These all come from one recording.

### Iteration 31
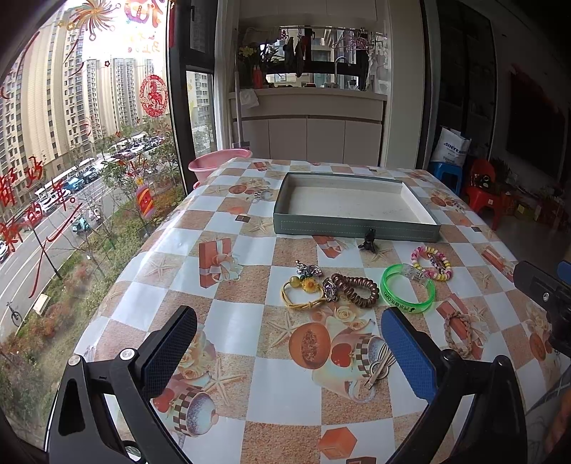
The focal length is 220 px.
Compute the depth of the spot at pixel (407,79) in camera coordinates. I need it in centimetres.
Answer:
103.4
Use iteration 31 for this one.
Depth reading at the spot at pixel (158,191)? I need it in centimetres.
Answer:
104.1

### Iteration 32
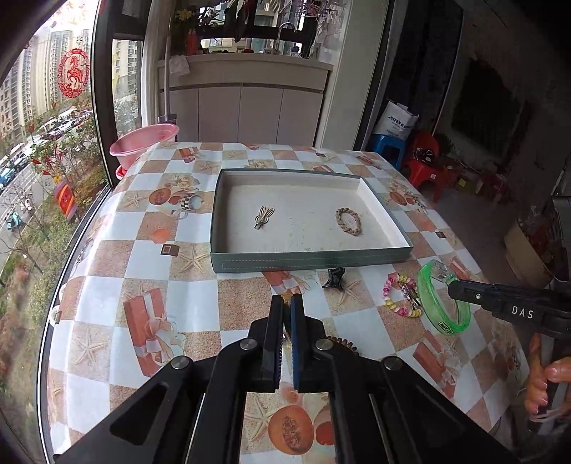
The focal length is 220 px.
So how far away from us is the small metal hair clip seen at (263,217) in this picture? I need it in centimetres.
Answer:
34.0
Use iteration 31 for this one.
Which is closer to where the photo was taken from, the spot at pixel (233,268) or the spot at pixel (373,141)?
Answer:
spot at pixel (233,268)

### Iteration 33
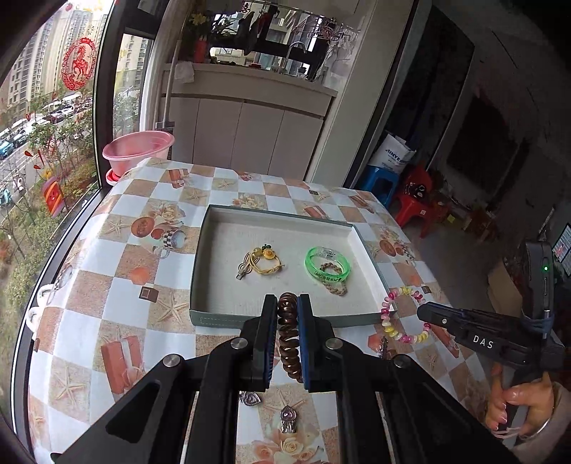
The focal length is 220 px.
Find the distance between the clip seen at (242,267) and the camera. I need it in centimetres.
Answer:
31.7
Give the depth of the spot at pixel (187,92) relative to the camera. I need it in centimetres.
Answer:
106.1
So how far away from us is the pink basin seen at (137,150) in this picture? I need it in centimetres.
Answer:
93.0

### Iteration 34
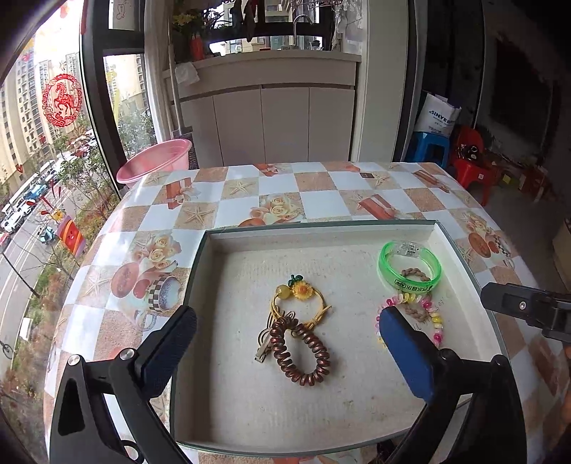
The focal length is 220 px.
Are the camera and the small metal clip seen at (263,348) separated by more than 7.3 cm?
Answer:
yes

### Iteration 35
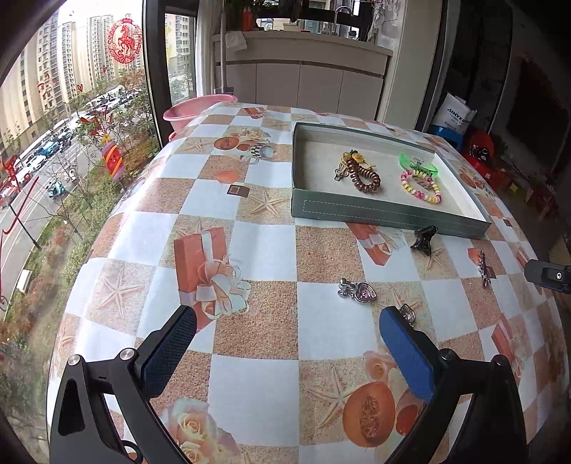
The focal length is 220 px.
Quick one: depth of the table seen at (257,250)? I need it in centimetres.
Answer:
20.3
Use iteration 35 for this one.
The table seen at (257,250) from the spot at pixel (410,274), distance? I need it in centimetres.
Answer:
15.4
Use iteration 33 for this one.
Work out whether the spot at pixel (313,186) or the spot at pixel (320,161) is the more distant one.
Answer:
spot at pixel (320,161)
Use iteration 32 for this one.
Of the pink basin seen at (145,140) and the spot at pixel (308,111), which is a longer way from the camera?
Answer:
spot at pixel (308,111)
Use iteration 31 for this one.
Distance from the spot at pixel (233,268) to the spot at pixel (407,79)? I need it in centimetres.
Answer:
166.2
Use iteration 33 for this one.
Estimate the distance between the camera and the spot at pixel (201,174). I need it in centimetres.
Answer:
50.1
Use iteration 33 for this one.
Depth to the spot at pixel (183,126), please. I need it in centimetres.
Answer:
121.9
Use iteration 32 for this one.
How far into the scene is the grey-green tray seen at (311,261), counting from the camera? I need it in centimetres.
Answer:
27.5
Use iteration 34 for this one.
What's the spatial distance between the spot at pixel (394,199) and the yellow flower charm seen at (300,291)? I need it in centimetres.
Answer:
24.3
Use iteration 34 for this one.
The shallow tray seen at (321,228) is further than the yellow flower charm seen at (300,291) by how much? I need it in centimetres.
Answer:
3.7
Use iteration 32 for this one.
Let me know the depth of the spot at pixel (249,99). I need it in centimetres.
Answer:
124.1
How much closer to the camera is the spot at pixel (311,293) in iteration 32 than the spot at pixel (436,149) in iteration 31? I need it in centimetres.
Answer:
109.4
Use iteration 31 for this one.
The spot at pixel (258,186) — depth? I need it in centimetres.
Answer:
51.4
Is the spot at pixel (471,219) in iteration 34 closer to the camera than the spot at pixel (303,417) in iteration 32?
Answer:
no
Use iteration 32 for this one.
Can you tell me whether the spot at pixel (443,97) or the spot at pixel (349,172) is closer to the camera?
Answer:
spot at pixel (349,172)
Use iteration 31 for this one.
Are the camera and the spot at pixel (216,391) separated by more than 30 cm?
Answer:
no
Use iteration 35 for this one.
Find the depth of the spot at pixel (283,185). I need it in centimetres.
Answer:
27.3
